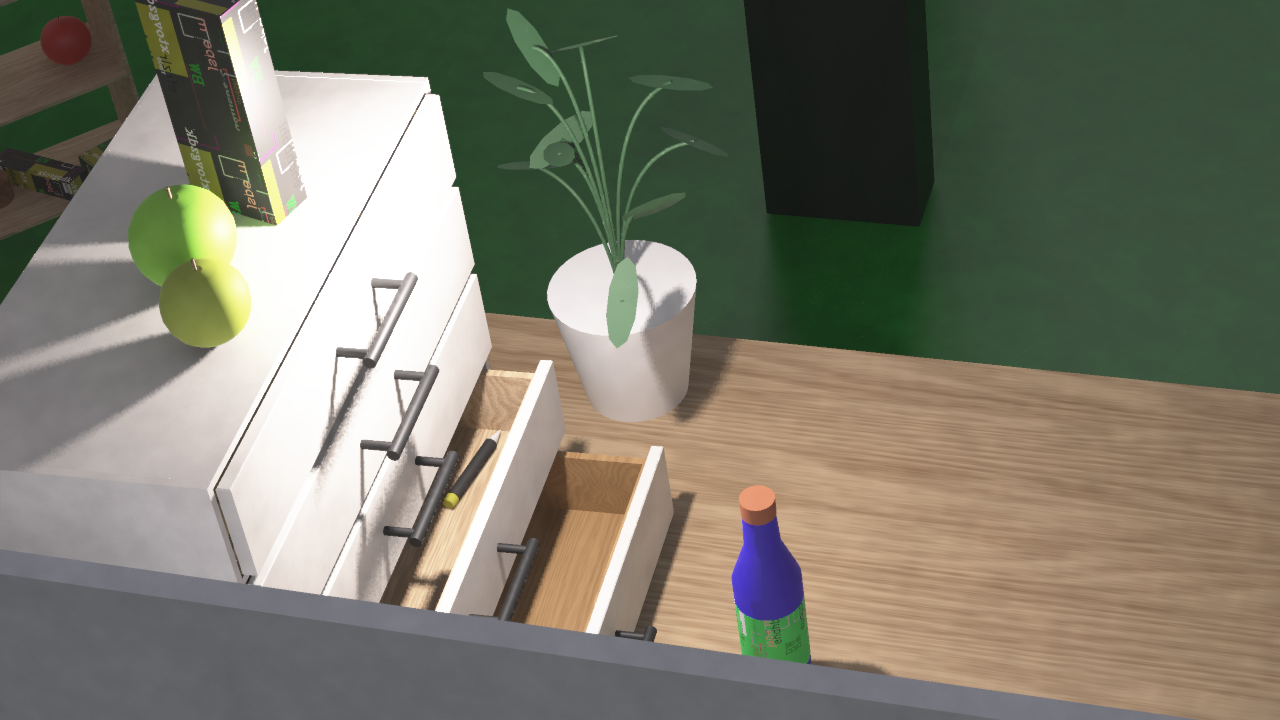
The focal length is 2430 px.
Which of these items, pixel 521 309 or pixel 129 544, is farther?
pixel 521 309

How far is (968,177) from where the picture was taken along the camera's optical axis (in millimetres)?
3770

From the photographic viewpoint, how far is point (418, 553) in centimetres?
218.0

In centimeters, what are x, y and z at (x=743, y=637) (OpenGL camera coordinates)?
(8.9, -23.9, -209.1)

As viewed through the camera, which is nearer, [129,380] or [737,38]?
[129,380]

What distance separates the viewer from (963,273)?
3.595 meters

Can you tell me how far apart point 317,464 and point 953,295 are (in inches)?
72.72

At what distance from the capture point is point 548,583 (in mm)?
2269

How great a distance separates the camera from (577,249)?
3.751 metres

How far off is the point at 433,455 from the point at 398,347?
139 millimetres

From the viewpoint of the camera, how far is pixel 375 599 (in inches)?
78.51

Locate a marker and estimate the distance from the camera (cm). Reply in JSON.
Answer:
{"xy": [471, 471], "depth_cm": 223.6}

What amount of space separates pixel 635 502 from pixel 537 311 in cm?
145.7

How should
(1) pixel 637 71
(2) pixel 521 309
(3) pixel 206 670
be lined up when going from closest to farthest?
(3) pixel 206 670 < (2) pixel 521 309 < (1) pixel 637 71

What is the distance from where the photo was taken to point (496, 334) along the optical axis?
257.0 cm

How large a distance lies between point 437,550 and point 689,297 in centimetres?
37.7

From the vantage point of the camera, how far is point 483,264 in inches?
147.69

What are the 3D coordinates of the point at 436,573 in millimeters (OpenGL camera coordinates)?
(-181, -190, -2158)
